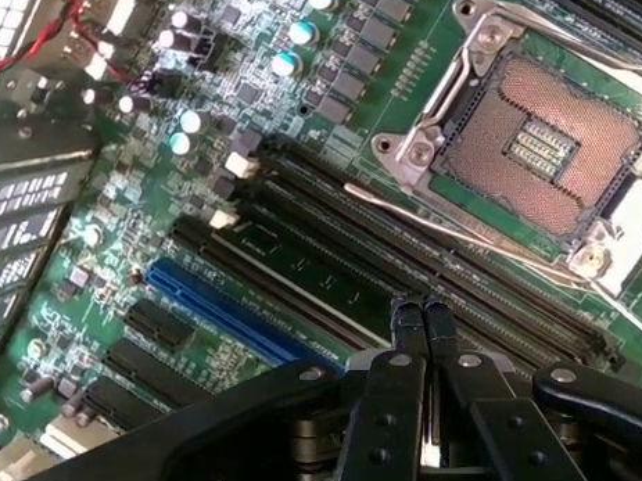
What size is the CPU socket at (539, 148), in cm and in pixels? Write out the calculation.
Real span ≈ 6.0 cm
Endpoints: (465, 101), (611, 194)
Span in pixels = sqrt((611 - 465)^2 + (194 - 101)^2) = 173 px
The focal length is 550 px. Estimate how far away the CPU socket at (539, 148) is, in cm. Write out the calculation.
Depth = focal length * real span / span in pixels = 550 * 6.0 / 173 = 19.1 cm
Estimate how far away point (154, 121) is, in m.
0.210
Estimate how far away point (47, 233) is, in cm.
21.5
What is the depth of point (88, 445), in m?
0.215
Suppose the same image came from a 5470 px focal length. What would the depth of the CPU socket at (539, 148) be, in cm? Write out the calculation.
Depth = focal length * real span / span in pixels = 5470 * 6.0 / 173 = 189.7 cm
